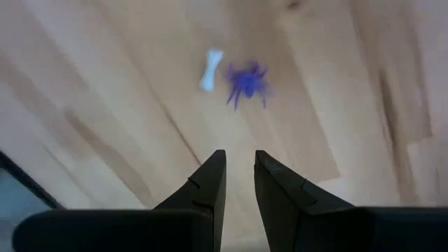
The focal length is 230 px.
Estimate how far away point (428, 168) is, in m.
0.15
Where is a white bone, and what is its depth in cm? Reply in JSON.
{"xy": [215, 54], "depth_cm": 13.6}
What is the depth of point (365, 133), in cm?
14.5
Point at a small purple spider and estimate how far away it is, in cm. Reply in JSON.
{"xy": [246, 80], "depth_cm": 14.2}
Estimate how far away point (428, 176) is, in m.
0.15
